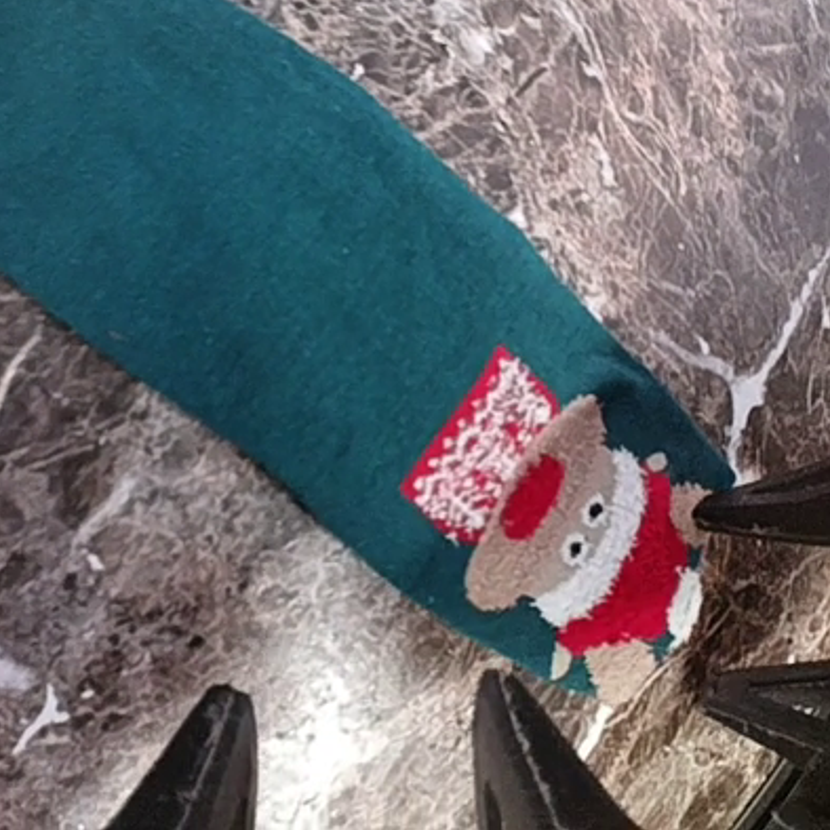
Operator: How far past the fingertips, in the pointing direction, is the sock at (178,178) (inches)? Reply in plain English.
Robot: In the pointing direction, the distance still to close between the jaws and the sock at (178,178) is 3.3 inches.
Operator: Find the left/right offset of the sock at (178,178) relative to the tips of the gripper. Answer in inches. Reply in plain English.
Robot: The lateral move that lines the hand up with the sock at (178,178) is 1.5 inches to the left.
